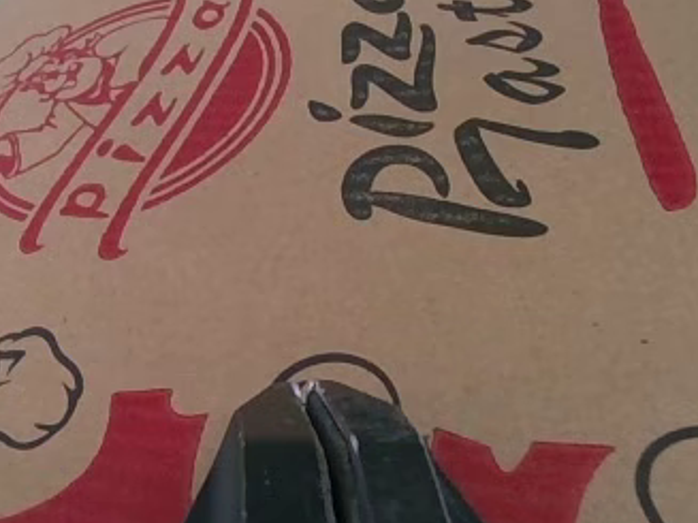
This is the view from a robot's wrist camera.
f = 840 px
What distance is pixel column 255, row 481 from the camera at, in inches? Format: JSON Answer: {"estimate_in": 2.7}
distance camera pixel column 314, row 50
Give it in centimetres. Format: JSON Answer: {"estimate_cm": 16.1}
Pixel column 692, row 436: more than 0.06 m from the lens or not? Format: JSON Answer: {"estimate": true}
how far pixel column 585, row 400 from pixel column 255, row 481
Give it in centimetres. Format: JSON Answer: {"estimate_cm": 4.7}
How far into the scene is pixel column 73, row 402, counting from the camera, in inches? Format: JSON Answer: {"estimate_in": 4.6}
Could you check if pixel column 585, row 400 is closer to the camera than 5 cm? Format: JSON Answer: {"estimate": false}
